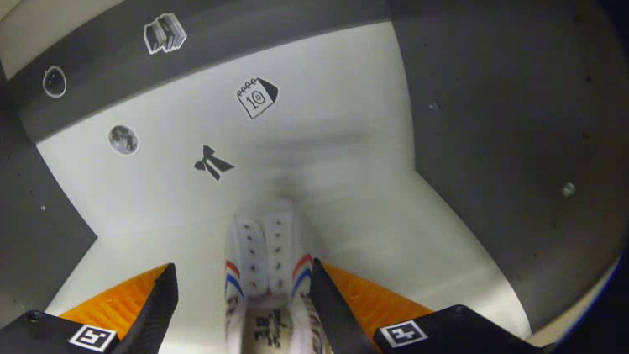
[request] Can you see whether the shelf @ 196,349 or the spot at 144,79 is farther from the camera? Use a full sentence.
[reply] In this photo, of the shelf @ 196,349 and the spot at 144,79, the more distant one is the spot at 144,79.
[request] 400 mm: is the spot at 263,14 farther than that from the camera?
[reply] Nope.
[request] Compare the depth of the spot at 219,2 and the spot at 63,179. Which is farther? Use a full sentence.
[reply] Between the spot at 219,2 and the spot at 63,179, the more distant from the lens is the spot at 63,179.
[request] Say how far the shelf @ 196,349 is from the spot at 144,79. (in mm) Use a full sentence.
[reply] The distance separating the shelf @ 196,349 and the spot at 144,79 is roughly 297 mm.
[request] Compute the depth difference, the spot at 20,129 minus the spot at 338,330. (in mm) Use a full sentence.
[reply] With the spot at 338,330 set to zero depth, the spot at 20,129 sits at 90 mm.
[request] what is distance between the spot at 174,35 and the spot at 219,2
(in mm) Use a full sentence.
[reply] The distance from the spot at 174,35 to the spot at 219,2 is 60 mm.
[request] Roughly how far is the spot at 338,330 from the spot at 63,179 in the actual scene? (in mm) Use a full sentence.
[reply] The spot at 338,330 and the spot at 63,179 sit about 396 mm from each other.
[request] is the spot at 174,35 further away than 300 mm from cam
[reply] Nope.
